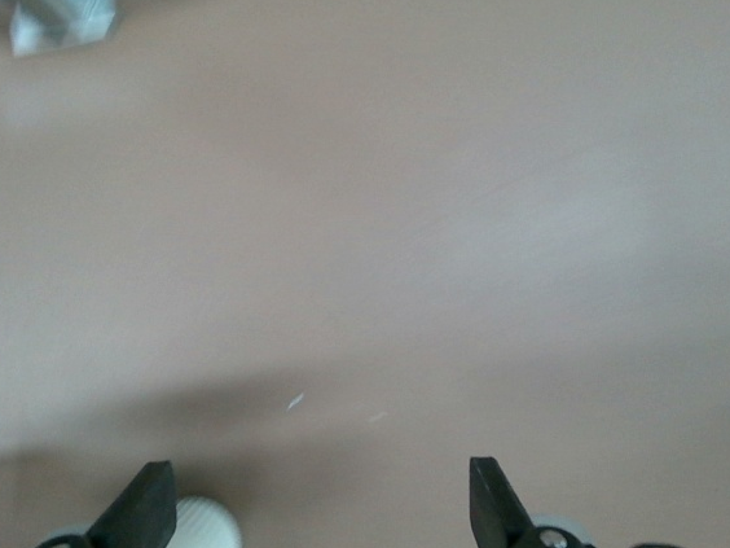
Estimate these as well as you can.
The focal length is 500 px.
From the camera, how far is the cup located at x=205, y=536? Roughly 33.9 centimeters
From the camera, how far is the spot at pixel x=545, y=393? Roughly 38.2 centimeters
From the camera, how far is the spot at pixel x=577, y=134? Roughly 39.6 centimeters
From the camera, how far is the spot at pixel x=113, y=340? Roughly 38.2 centimeters
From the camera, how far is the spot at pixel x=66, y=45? Roughly 39.8 centimeters
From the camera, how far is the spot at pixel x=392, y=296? Roughly 38.7 centimeters
